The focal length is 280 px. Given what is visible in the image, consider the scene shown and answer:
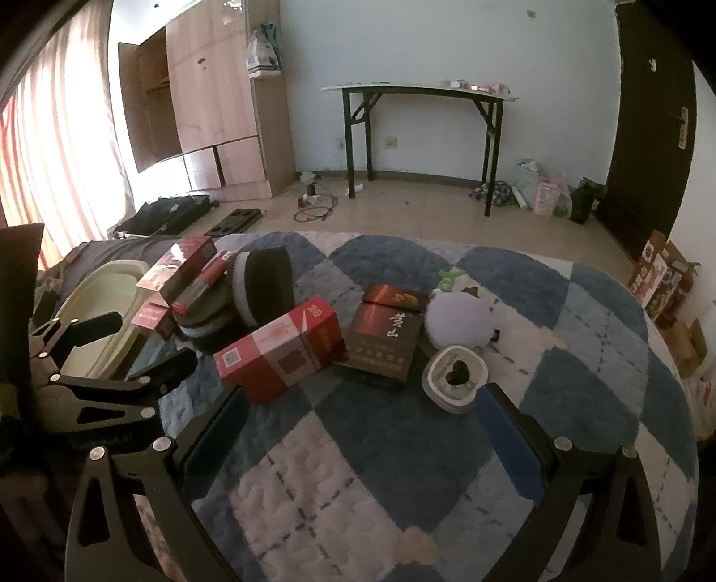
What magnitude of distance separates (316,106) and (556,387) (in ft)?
7.612

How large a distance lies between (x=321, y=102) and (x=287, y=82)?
347 mm

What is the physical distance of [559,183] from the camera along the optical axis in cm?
150.3

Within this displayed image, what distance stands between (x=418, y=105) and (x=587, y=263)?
1568mm

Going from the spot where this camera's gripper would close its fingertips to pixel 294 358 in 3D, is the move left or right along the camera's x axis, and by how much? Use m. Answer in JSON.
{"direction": "left", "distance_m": 0.049}

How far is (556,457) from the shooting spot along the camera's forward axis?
5.8 centimetres

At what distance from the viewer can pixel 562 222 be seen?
158.2 cm

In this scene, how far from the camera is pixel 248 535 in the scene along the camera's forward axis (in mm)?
145

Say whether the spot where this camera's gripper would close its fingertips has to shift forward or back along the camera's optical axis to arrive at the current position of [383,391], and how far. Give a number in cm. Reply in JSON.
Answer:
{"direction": "forward", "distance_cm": 9.1}

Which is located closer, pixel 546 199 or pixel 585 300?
pixel 585 300

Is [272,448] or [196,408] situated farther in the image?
[196,408]

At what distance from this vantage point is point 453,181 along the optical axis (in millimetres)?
1953

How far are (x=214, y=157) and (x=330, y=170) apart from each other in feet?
3.150

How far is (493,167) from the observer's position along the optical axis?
1408 mm

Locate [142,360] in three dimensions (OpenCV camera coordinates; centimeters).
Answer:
(-27.7, 6.3, 28.2)

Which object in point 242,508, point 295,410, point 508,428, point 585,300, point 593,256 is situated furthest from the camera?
point 593,256

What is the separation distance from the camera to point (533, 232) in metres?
1.476

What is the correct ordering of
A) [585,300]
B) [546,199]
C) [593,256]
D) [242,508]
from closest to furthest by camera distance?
[242,508] → [585,300] → [593,256] → [546,199]

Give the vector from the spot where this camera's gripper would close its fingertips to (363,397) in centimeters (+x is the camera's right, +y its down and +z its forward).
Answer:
(0.4, 3.3, 8.9)

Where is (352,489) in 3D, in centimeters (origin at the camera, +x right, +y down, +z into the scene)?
(-0.3, 12.4, 16.9)

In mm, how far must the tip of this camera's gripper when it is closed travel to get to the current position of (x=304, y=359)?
98

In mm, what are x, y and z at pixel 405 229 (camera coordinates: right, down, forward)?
(269, -450, 1491)

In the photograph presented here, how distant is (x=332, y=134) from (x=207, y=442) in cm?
233.5

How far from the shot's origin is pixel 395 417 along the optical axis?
0.671 ft

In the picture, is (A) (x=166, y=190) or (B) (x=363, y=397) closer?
(B) (x=363, y=397)

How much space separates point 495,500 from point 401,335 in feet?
0.497

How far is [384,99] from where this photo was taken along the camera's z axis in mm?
1634
